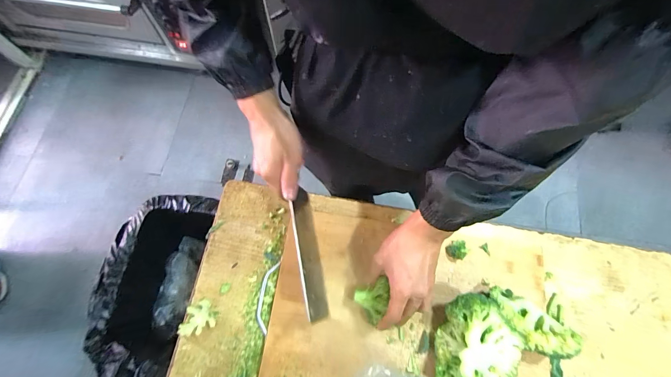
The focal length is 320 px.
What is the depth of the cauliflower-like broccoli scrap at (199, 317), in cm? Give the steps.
Edges: (179, 325), (215, 325)
Real size ≈ 5.8 cm
Size in pixels = 215 − 179 = 36 px
Depth = focal length × real size / size in pixels = 320 × 5.8 / 36 = 51.6 cm
